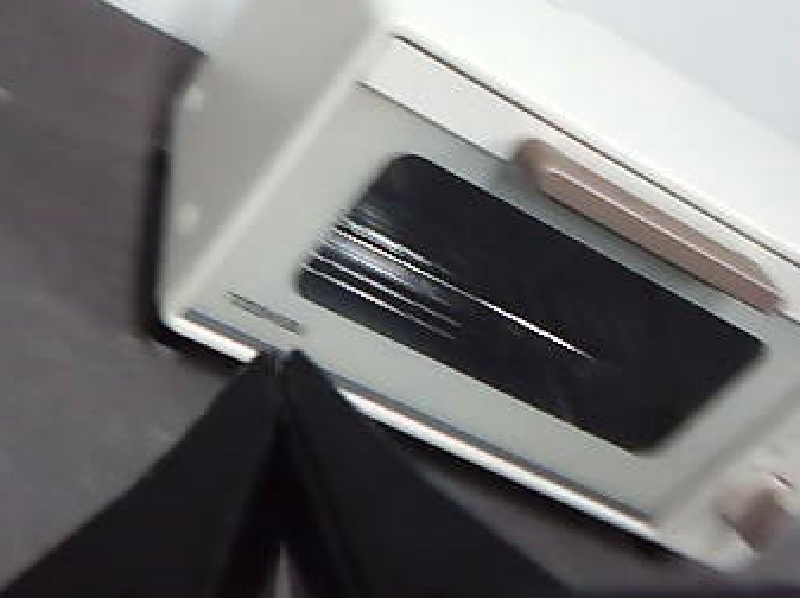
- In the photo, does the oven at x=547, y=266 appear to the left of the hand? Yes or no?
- no
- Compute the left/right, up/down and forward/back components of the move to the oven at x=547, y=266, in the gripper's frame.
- 4.6 in right, 5.4 in down and 12.9 in forward
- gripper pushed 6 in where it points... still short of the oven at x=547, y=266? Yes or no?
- yes
